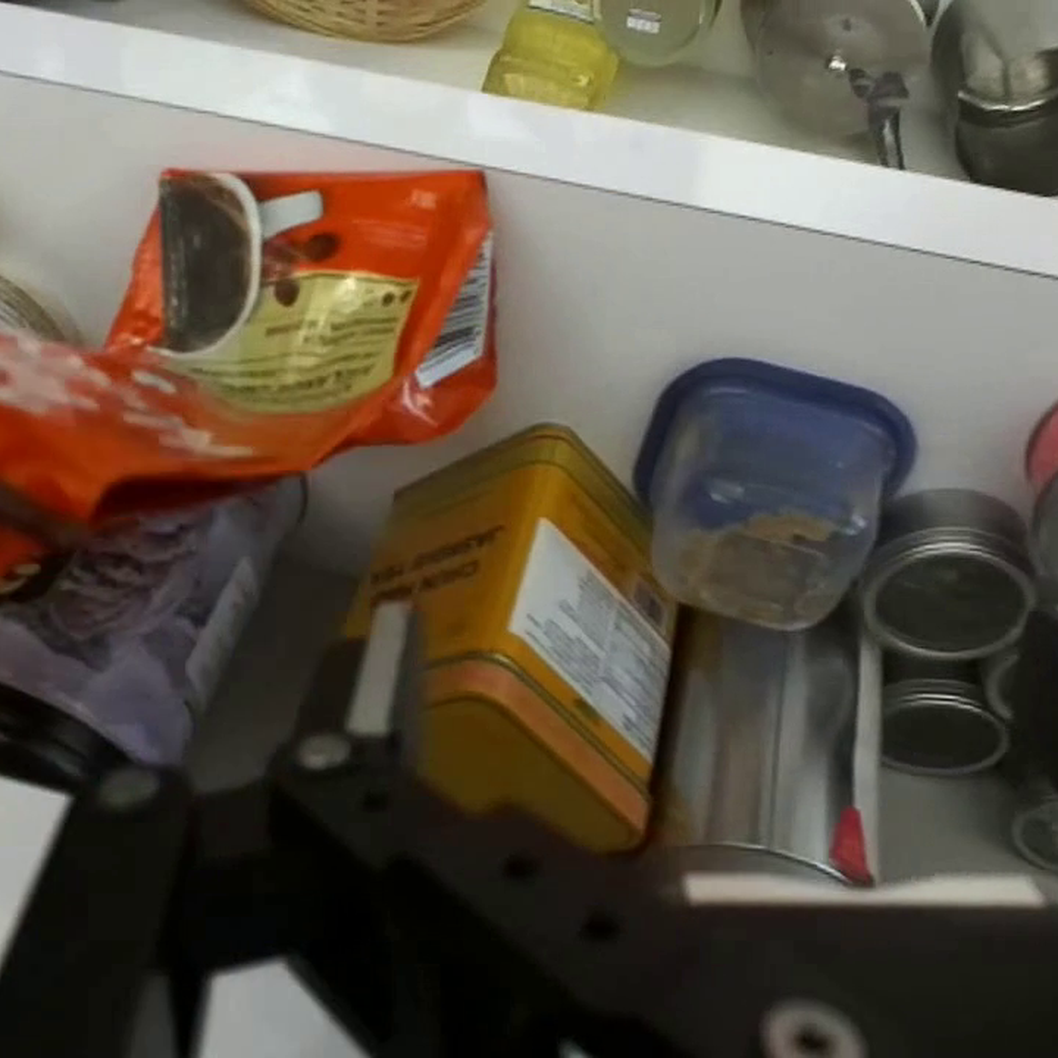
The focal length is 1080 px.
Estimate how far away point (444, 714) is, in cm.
29.2
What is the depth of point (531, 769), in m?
0.298
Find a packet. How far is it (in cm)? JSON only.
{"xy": [306, 331], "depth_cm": 28.1}
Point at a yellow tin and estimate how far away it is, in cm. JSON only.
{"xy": [525, 647], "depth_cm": 29.9}
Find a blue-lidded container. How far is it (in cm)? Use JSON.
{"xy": [775, 484], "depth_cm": 30.5}
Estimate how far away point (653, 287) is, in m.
0.308
